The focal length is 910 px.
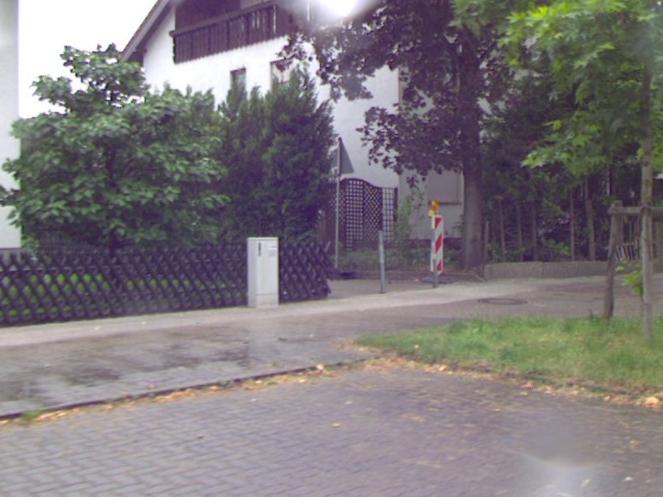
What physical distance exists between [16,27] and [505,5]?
10.5 m

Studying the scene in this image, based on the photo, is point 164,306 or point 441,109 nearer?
point 164,306

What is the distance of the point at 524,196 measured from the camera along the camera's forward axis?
19.0 m

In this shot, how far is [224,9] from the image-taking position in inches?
1194

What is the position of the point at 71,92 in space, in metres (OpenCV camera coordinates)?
(-3.75, -2.18, 12.87)

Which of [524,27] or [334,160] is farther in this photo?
[334,160]

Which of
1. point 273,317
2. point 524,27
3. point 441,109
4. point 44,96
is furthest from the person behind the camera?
point 441,109

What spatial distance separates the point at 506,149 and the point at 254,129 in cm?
764

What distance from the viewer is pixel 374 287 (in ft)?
52.7

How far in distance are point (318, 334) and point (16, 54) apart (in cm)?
900

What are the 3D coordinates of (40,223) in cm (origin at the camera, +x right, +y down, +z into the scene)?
(-420, -36, 1294)

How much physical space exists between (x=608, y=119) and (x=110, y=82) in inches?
296

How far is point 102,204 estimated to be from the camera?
12.5m

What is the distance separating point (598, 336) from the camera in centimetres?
869

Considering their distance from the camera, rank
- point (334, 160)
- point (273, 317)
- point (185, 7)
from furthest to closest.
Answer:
1. point (185, 7)
2. point (334, 160)
3. point (273, 317)

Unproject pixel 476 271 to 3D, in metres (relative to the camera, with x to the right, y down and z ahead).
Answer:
(2.75, 0.42, 17.60)

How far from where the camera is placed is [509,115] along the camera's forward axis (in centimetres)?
1856

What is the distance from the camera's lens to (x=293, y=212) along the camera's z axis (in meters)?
21.3

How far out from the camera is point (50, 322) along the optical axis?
11235 millimetres

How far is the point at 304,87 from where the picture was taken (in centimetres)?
2162

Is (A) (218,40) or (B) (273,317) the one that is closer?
(B) (273,317)

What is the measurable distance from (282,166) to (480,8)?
12.5 meters

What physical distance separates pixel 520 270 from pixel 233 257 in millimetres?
6985
